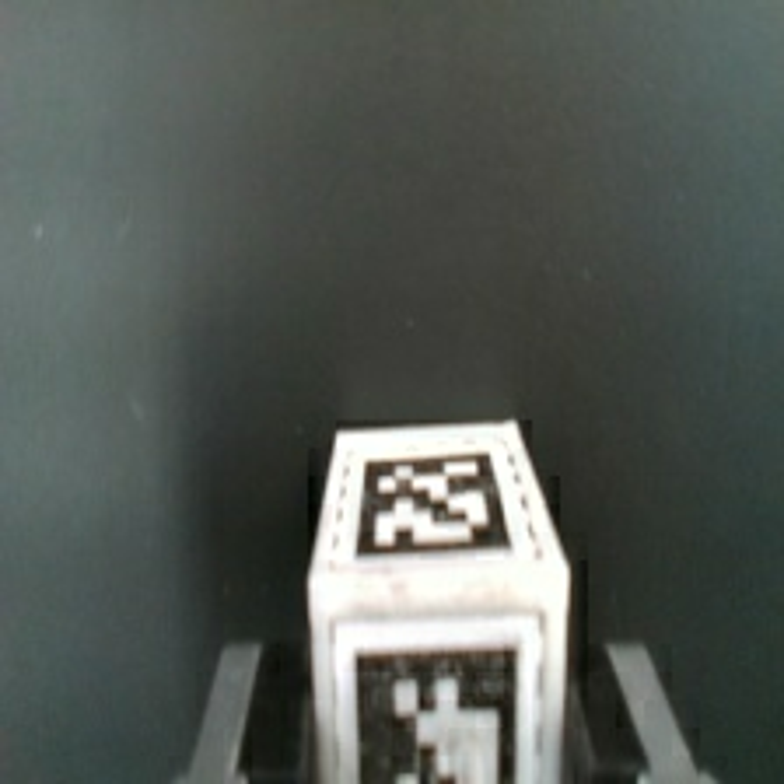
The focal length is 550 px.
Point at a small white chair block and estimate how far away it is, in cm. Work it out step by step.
Pixel: (439, 579)
Endpoints: (309, 603), (565, 603)
Span in the image = 565 − 309 = 256 px
Real span ≈ 2.8 cm
Depth = focal length × real span ÷ span in the image = 550 × 2.8 ÷ 256 = 6.0 cm
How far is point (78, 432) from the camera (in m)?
0.10
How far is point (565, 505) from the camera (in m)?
0.10
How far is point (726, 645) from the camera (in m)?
0.10
